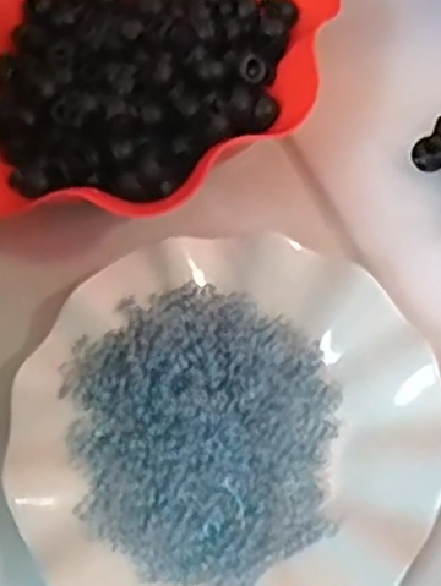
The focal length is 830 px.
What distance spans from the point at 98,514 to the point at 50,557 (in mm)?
25

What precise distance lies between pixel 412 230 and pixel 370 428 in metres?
0.104

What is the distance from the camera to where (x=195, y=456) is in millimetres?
354

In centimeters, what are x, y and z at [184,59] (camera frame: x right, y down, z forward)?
(-1.9, -12.0, 42.4)

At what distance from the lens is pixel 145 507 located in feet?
1.166

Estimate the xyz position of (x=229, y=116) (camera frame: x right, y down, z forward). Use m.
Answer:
(0.004, -0.083, 0.391)

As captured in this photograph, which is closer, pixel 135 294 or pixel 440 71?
pixel 135 294

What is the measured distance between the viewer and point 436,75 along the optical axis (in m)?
0.467

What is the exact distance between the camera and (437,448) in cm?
34.2

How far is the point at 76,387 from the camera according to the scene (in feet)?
1.222

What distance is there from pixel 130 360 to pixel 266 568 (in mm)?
104

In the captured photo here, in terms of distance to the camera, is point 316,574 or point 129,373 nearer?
point 316,574

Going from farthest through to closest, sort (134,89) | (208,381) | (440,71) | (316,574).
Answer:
(440,71) > (134,89) > (208,381) > (316,574)

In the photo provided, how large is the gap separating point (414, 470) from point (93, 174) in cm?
20.5

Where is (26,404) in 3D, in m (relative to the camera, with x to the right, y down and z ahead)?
(-0.087, 0.050, 0.376)

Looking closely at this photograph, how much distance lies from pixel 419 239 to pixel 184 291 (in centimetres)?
11.7

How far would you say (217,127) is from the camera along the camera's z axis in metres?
0.391

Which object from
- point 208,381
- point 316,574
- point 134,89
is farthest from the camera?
point 134,89

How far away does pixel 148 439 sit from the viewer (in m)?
0.366

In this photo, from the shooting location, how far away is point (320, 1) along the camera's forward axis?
42.7cm

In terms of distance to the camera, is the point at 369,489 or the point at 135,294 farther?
the point at 135,294

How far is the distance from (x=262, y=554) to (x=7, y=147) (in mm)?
254

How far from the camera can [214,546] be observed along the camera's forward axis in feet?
1.103
